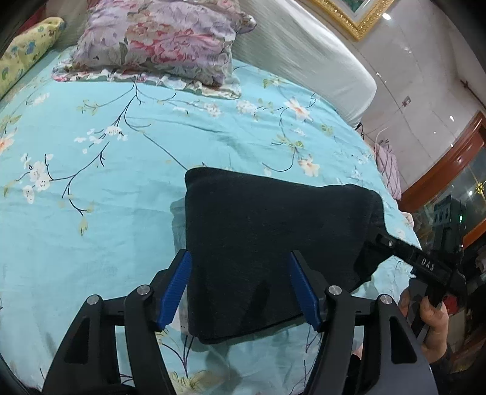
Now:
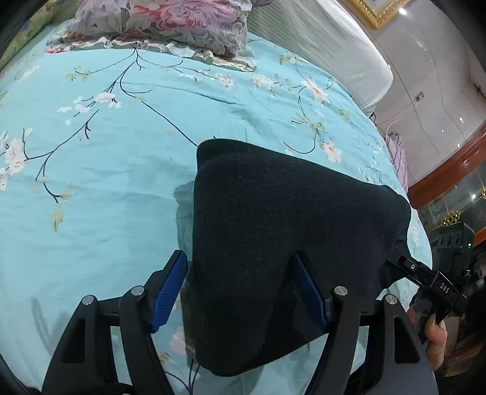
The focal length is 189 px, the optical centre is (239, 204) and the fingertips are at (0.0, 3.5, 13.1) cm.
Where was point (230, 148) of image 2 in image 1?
[205, 174]
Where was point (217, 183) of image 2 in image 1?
[201, 200]
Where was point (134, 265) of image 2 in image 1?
[143, 262]
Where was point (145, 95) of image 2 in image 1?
[146, 129]
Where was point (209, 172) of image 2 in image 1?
[193, 191]
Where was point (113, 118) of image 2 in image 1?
[122, 149]
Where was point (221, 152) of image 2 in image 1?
[199, 177]
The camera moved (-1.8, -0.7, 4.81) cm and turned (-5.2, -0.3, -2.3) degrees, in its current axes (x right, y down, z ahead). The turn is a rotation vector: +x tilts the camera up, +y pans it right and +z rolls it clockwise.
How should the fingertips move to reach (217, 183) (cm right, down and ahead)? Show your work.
In image 1: (201, 200)
Lens distortion: small
Without the rotation = (201, 200) rotated by (5.2, 0.3, 2.3) degrees = (202, 181)
Shift in x = 202 − 217 = -15 px
Pixels from centre = 202 − 239 = -37 px
Depth = (focal length × move right − pixels from centre × move ahead) ÷ shift = (189 × (-1.8) − (-37) × 4.81) ÷ (-15) = (-340.2 − (-177.97)) ÷ (-15) = -162.23 ÷ (-15) = 10.8 cm
Right of the camera = (x − centre x) × depth ÷ focal length = (217 − 239) × 10.8 ÷ 189 = -1.3 cm
Down from the camera = (y − centre y) × depth ÷ focal length = (183 − 204) × 10.8 ÷ 189 = -1.2 cm
Offset = (right, down, depth) − fingertips = (-1.3, -1.2, 10.8) − (0.0, 3.5, 13.1) = (-1.3, -4.7, -2.3) cm
Would closing now pinch that exact spot? no
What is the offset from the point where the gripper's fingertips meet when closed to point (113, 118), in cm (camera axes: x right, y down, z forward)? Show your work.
In image 1: (122, 149)
Lens distortion: too large to triangulate
Depth by eye ≈ 14.3 cm
Right of the camera ≈ -12.6 cm
Down from the camera ≈ -8.7 cm
Offset = (right, down, depth) − fingertips = (-12.6, -8.7, 14.3) − (0.0, 3.5, 13.1) = (-12.6, -12.2, 1.2) cm
Would closing now pinch that exact spot? no
